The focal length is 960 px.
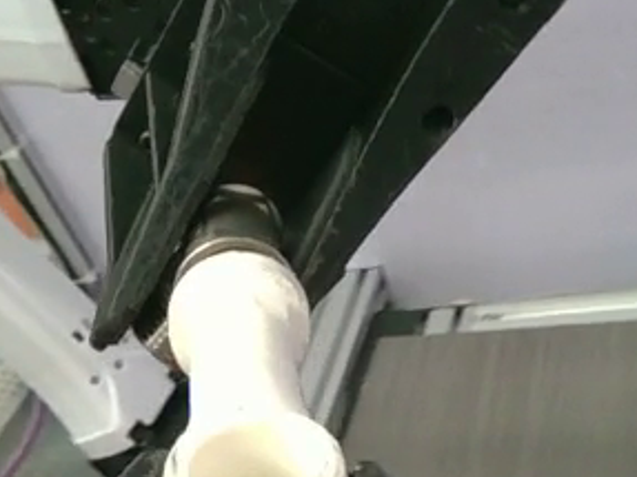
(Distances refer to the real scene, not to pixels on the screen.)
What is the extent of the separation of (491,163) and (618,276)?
14.6 cm

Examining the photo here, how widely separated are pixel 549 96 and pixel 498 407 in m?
0.230

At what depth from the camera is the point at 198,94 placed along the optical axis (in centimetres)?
21.2

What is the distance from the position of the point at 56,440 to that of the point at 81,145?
26.1 centimetres

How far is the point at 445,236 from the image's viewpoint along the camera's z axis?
32.78 inches

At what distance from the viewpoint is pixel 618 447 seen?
61.9 cm

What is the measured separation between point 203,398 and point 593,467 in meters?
0.522

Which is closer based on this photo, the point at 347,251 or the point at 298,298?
the point at 298,298

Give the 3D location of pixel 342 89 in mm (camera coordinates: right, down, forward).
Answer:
(6, -36, 243)

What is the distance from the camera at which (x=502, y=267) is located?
0.835 m

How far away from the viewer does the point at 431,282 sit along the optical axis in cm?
86.9

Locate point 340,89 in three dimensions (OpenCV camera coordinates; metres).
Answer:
(0.005, -0.036, 0.243)

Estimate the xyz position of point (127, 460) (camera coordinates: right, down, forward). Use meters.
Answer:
(-0.113, 0.131, 0.553)

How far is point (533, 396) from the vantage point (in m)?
0.683

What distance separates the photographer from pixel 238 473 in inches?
4.76

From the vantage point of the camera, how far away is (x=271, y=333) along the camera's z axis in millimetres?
164

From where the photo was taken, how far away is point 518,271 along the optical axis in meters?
0.832

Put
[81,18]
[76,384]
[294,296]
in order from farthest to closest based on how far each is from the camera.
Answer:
[76,384], [81,18], [294,296]

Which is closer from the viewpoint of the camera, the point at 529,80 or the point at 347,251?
the point at 347,251

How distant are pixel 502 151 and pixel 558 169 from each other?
0.146ft

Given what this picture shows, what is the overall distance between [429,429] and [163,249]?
0.516 metres

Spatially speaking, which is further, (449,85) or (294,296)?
(449,85)

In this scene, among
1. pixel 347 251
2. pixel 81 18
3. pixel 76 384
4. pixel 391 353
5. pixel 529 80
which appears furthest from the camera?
pixel 391 353
